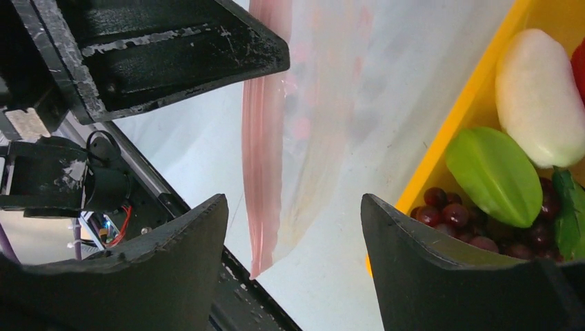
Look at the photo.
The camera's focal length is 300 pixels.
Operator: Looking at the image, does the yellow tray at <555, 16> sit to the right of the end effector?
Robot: Yes.
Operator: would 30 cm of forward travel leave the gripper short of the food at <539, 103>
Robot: No.
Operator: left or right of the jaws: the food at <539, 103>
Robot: Right.
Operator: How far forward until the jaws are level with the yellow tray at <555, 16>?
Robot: 23.2 cm.
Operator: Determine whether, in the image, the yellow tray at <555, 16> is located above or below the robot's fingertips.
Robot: Above.
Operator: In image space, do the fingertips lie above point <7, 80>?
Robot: No.
